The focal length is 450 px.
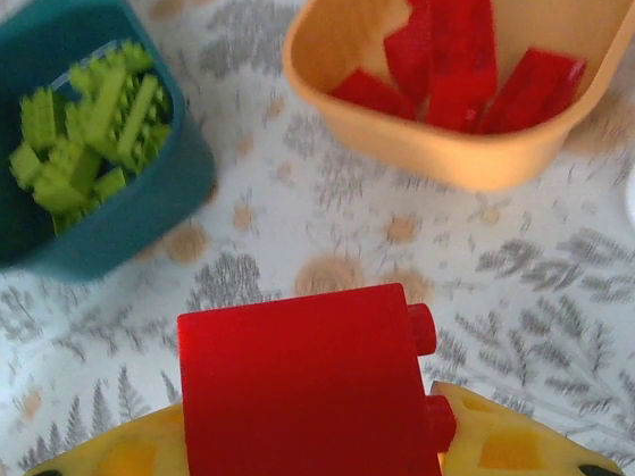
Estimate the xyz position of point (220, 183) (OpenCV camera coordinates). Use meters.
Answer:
(-0.067, -0.038, 0.310)

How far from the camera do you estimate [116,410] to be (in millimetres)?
264

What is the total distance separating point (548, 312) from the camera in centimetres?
21.7

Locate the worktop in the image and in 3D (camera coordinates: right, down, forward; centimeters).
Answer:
[285, 240], at (-2.0, 0.2, 27.7)

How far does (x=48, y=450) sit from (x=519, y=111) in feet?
1.12

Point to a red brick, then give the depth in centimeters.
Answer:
(308, 398), 6.6 centimeters

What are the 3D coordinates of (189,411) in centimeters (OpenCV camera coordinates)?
(-1.9, 2.6, 6.6)

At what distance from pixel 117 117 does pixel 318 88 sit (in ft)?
0.51

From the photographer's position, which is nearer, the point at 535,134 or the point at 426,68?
the point at 535,134

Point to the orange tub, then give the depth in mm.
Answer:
(433, 159), 217 mm

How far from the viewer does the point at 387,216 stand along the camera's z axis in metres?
0.26

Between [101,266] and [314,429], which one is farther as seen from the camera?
[101,266]

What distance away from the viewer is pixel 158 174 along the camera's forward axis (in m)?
0.25

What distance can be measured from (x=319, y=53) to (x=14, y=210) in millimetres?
245

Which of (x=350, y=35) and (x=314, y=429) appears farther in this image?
(x=350, y=35)

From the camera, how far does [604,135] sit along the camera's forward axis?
244mm

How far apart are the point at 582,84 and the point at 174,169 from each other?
9.15 inches

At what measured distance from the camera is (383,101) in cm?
26.4

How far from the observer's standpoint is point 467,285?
234mm

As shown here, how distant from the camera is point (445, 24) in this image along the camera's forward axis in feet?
0.77
